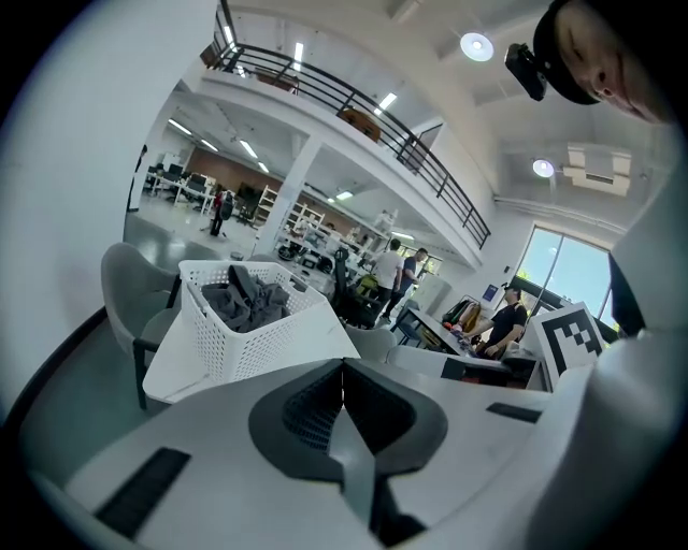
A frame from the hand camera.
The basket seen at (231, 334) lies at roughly 0.21 m from the camera.
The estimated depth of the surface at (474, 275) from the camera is 4.11 m.
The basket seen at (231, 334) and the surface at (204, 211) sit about 6.46 m from each other.
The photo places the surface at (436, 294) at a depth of 4.53 m.
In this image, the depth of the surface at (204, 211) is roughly 4.28 m.
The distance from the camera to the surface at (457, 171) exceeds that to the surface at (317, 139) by 1.11 m.
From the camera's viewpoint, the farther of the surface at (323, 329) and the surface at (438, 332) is the surface at (438, 332).
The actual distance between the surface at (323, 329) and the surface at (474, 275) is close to 5.26 m.
